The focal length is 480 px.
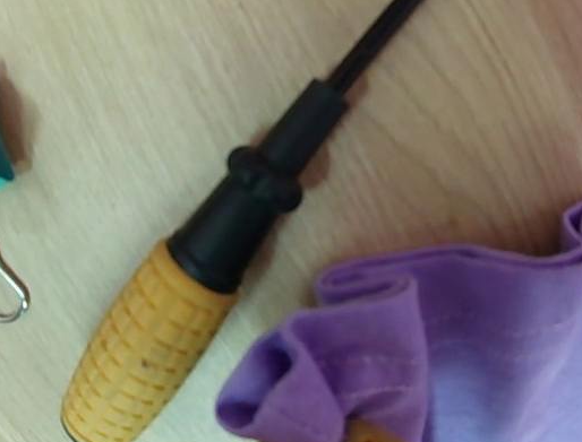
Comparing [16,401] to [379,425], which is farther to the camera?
[16,401]

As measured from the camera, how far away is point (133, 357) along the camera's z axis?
3.33 inches

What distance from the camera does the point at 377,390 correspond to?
86mm

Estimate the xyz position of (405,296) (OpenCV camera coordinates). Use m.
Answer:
(0.022, 0.015, 0.089)

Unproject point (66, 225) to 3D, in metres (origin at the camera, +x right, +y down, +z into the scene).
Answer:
(-0.052, 0.001, 0.101)

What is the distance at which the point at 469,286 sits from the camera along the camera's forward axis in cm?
9.5

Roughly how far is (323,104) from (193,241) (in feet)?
0.109

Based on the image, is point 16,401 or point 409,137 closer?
point 409,137

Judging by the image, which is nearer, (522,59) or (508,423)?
(522,59)

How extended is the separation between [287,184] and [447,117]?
0.035 meters

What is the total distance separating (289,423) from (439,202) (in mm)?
53

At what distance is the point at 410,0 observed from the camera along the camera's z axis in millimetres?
79

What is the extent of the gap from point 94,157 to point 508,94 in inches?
3.46

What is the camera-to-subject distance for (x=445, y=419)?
0.352 feet

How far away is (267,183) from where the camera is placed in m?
0.082

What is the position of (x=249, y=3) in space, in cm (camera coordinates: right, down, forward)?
(-0.9, -4.2, 8.5)

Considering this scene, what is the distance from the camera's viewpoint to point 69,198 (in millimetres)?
99

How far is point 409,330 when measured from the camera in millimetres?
89

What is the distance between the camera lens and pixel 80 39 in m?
0.088

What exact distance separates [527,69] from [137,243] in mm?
91

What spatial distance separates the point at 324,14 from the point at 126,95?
0.043 m
